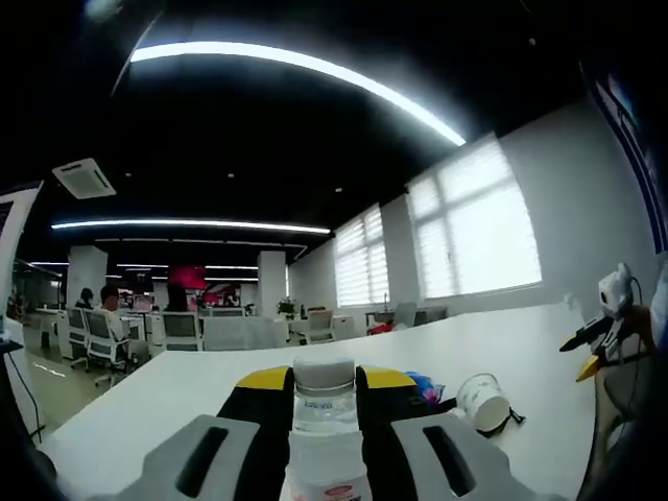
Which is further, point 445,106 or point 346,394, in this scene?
point 445,106

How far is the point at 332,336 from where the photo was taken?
3.234 meters

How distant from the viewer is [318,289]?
5579mm

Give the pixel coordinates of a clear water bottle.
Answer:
(325,412)

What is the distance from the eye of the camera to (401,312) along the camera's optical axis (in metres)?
2.587

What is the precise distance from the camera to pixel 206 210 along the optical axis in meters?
3.539

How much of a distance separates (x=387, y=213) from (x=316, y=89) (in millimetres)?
2296

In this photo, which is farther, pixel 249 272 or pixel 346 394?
pixel 249 272

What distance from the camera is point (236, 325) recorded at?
143.9 centimetres

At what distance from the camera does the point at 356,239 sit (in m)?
4.276

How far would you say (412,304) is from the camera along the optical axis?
2.454 meters

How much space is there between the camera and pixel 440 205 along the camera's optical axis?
2563mm

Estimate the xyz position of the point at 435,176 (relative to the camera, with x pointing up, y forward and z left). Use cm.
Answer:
(121.5, 260.4, -144.2)

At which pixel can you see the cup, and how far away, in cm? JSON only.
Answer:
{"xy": [483, 399], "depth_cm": 19.6}

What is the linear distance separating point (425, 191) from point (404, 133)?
3.012ft

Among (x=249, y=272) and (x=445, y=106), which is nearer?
(x=445, y=106)

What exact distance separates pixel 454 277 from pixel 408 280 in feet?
2.482

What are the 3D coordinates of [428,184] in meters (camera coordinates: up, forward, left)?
(1.142, 2.731, -1.374)

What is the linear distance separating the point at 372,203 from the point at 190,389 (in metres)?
3.882
